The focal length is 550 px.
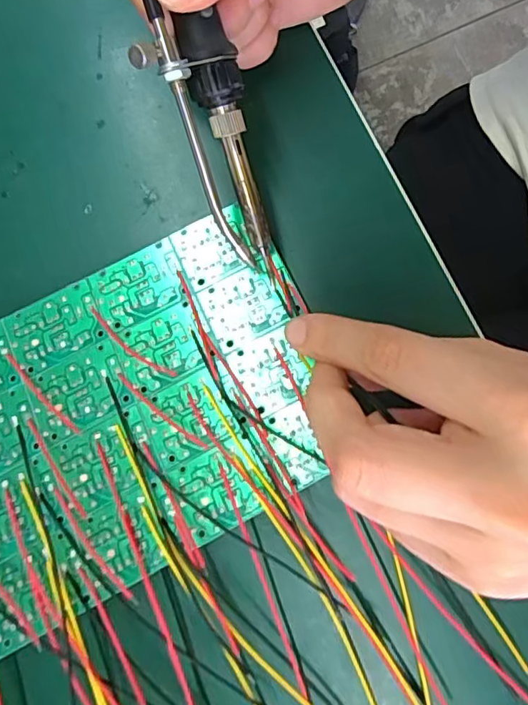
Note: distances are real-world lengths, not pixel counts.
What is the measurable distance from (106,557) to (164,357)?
2.59 inches

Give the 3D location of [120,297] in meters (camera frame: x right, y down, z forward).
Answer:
(-0.055, -0.025, 0.215)

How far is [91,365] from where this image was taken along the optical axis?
216 millimetres

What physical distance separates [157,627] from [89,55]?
0.23 m

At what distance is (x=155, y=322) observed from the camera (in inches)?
8.44

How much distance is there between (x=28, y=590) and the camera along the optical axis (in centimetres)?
21.6

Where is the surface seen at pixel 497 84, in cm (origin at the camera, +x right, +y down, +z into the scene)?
(16.8, -19.3, 35.4)

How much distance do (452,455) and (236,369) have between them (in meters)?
0.09

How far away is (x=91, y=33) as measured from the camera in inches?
9.08

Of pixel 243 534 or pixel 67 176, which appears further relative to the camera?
pixel 67 176

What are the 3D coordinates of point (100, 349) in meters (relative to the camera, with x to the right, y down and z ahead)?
(-0.061, -0.006, 0.215)

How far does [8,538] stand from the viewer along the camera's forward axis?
8.54 inches

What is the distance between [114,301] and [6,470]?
6.7 centimetres

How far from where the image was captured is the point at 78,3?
23.2cm

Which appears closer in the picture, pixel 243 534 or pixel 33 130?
pixel 243 534

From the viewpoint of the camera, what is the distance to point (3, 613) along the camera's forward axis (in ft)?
0.71

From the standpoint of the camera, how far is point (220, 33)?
168 millimetres

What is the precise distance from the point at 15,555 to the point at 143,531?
0.04 m

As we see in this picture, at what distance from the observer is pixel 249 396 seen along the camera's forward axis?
211 millimetres
